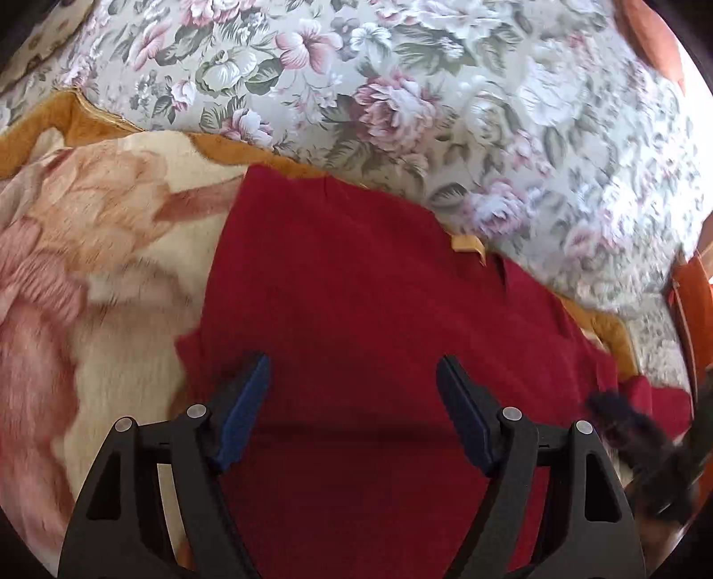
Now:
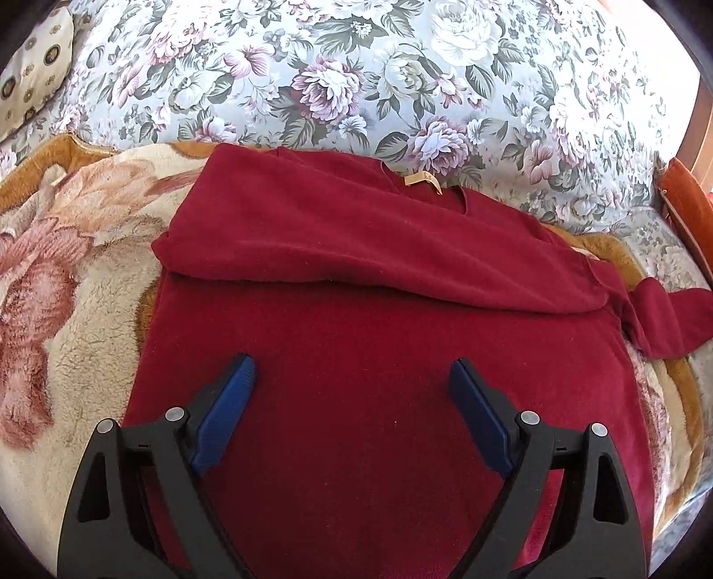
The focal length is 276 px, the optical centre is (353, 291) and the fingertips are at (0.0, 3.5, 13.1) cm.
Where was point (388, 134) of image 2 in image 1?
[448, 184]
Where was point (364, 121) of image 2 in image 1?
[427, 162]
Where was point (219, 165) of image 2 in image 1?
[255, 201]
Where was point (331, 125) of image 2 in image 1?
[389, 157]
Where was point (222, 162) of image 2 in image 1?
[258, 196]
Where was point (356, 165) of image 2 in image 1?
[404, 217]
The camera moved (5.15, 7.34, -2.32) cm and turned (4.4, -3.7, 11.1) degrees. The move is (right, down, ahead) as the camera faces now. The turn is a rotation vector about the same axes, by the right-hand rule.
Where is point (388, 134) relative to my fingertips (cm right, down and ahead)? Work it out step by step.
Match in image 1: (448, 184)
Lens distortion: noticeable, but triangulation still works here
Without the rotation = (448, 184) rotated by (-4.4, 3.7, -11.1) degrees = (445, 188)
Parallax in x = 445 - 388 = 57 px
Pixels from centre = 445 - 353 = 92 px
Depth = (focal length * move right - pixels from centre * move ahead) / parallax = (276 * 5.15 - 92 * (-2.32)) / 57 = (1421.4 - (-213.44)) / 57 = 1634.84 / 57 = 28.7 cm
Right of the camera: about 4.2 cm
Down from the camera: about -18.7 cm
Offset = (right, down, depth) - fingertips = (4.2, -18.7, 28.7) - (0.0, 3.5, 13.1) = (4.2, -22.2, 15.6) cm
Would the fingertips close on that exact spot? no
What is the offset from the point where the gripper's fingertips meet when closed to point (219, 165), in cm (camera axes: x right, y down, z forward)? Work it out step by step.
Match in image 1: (255, 201)
Lens distortion: too large to triangulate
Depth by eye: about 18.0 cm
Right of the camera: about -10.4 cm
Down from the camera: about -9.8 cm
Offset = (right, down, depth) - fingertips = (-10.4, -9.8, 18.0) - (0.0, 3.5, 13.1) = (-10.4, -13.3, 4.9) cm
Would the fingertips close on that exact spot? no
